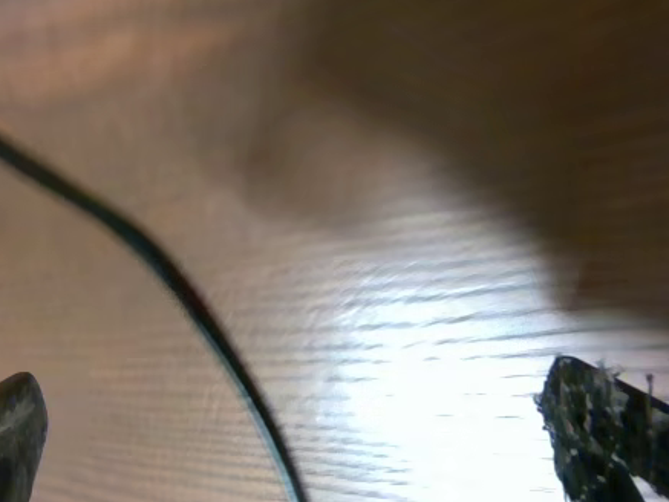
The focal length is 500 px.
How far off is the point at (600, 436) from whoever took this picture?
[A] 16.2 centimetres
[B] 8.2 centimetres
[B]
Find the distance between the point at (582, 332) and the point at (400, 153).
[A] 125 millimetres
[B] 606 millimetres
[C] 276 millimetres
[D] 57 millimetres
[D]
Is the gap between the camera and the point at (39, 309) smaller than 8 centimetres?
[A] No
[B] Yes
[A]
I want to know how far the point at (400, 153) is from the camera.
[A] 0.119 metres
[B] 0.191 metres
[A]
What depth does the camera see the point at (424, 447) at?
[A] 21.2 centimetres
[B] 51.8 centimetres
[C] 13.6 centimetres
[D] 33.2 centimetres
[C]
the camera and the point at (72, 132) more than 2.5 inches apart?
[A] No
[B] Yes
[B]
